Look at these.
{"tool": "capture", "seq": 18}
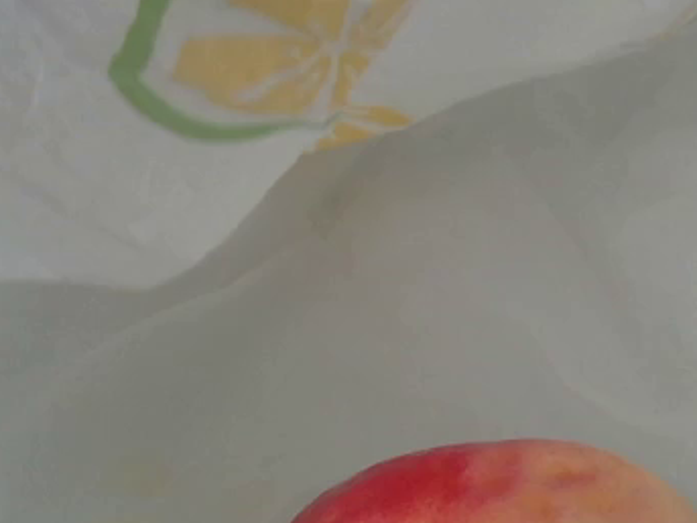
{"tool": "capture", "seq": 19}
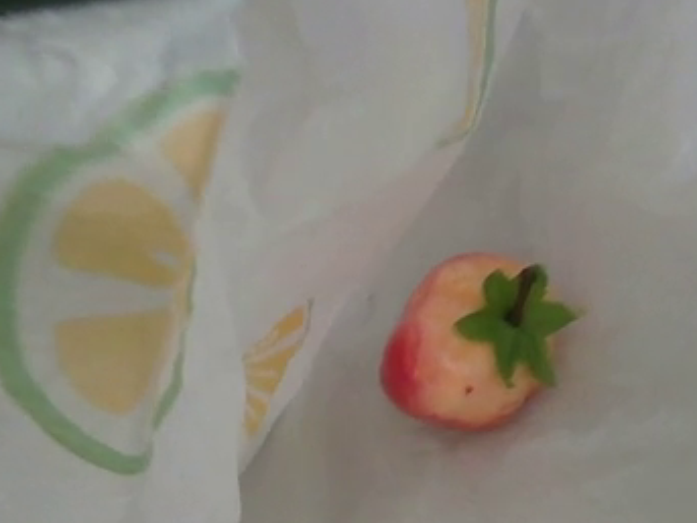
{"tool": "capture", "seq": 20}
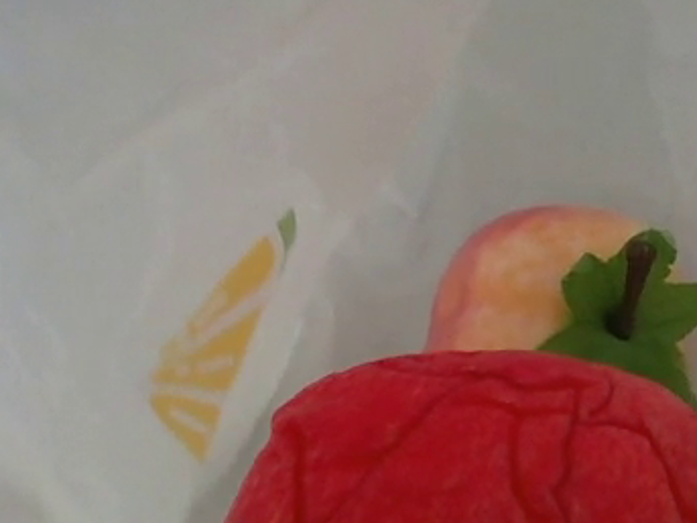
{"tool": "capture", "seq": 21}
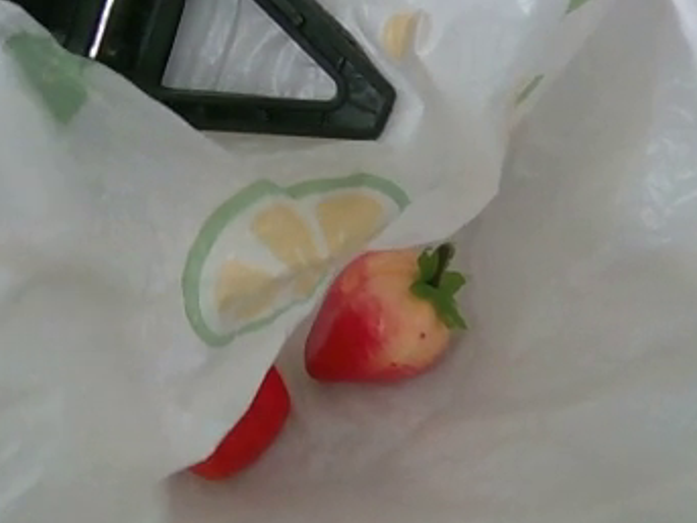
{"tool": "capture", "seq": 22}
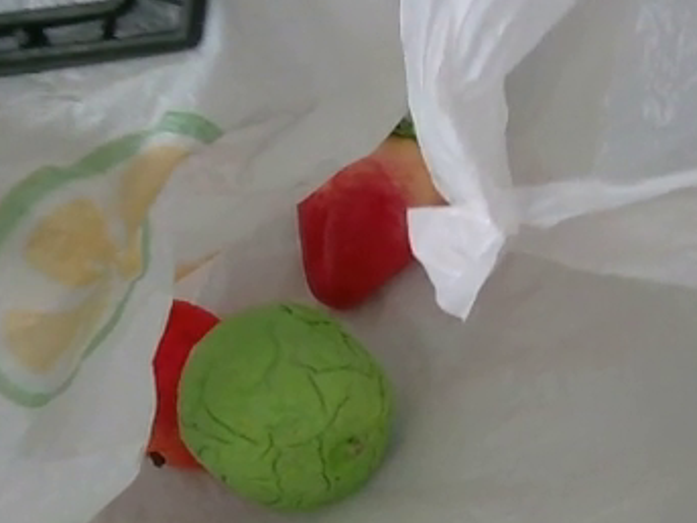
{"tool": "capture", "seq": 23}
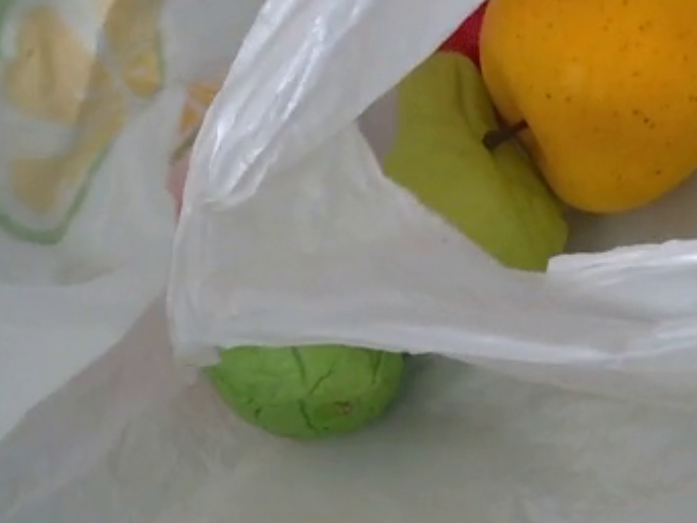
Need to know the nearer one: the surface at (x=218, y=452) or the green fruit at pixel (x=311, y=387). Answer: the green fruit at pixel (x=311, y=387)
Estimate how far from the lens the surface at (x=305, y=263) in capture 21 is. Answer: 0.199 m
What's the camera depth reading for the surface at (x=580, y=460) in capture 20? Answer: 0.075 m
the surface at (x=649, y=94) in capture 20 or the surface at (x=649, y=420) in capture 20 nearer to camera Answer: the surface at (x=649, y=420) in capture 20
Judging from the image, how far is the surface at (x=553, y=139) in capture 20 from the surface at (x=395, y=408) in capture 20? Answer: 0.170 m
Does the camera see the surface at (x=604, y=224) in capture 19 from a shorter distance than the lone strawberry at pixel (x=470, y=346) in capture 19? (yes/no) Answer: no
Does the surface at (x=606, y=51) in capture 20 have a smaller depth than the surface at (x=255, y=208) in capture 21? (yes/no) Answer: no
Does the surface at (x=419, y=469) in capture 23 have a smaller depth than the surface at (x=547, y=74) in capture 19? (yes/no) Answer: yes
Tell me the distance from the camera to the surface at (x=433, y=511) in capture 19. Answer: 0.271 m
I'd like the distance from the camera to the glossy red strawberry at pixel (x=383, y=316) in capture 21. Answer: 0.335 m
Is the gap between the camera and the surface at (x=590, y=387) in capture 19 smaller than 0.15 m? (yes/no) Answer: no
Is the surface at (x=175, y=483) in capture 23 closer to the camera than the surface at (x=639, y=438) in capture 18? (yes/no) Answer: no
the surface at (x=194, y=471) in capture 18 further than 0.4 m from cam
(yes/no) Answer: no
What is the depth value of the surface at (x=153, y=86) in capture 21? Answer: 0.207 m
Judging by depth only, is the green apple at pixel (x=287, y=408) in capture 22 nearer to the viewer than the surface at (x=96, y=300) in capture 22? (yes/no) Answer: no
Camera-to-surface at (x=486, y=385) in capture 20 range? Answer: 0.084 m
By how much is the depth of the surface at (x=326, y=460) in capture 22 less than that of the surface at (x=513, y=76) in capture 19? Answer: 0.126 m
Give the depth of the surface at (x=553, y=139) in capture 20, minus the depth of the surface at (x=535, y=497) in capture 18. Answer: 0.159 m
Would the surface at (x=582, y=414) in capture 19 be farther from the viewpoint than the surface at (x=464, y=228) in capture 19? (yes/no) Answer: no
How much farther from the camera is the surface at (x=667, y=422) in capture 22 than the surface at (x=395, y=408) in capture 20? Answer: 0.165 m
